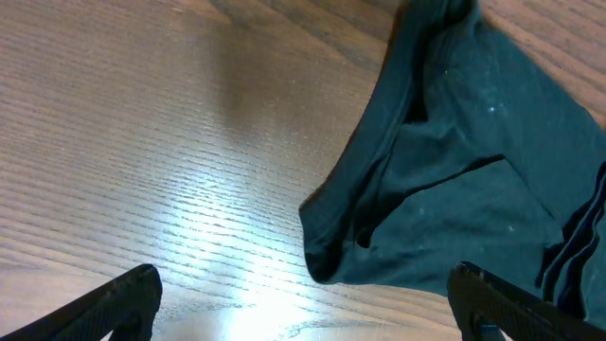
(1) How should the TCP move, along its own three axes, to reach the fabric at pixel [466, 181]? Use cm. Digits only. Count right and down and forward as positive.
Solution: +11.9, +3.4, +12.9
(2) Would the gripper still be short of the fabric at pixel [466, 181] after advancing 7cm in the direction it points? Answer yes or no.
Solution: yes
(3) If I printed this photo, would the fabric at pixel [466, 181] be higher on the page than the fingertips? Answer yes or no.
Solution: yes
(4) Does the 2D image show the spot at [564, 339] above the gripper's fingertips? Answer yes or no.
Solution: no
